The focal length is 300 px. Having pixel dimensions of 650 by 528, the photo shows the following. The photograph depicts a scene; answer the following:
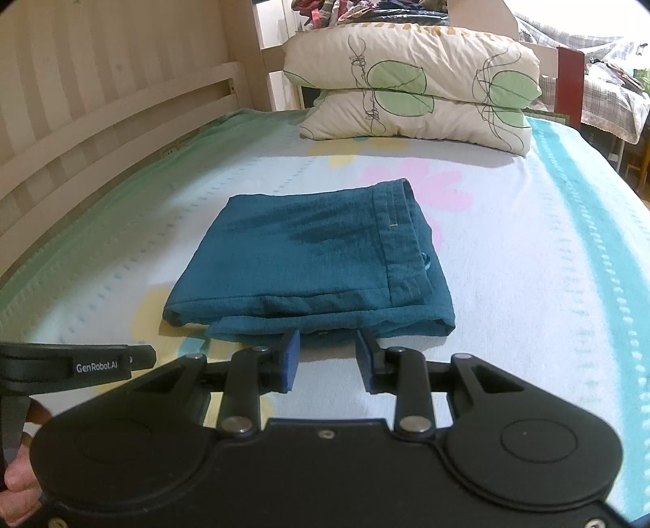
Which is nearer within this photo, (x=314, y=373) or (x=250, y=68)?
(x=314, y=373)

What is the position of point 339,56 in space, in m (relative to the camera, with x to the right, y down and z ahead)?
(0.026, -0.464, 0.530)

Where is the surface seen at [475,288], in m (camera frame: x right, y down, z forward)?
(0.156, 0.017, 0.293)

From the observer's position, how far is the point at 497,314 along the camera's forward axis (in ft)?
0.864

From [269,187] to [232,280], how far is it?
0.281 metres

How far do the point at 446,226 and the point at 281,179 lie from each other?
331 millimetres

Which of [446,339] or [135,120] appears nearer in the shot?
[446,339]

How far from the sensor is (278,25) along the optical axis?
124.2 centimetres

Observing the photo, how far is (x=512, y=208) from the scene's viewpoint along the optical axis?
389 mm

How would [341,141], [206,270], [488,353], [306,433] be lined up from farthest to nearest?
[341,141] → [206,270] → [488,353] → [306,433]

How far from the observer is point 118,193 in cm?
67.3

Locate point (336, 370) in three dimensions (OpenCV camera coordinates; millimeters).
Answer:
(8, 84, 251)

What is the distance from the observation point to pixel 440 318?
25.2 centimetres

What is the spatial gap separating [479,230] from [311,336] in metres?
0.258

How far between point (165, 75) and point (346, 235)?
947 millimetres

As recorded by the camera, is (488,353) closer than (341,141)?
Yes

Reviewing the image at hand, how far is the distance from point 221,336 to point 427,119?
0.578 metres

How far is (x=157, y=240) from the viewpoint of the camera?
466 millimetres

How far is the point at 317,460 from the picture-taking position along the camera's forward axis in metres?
0.049

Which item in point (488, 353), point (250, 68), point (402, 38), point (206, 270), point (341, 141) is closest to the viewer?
point (488, 353)

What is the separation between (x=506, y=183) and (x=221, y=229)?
0.472 meters

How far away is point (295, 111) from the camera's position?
3.250 ft

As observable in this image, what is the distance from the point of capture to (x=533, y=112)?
2.425ft
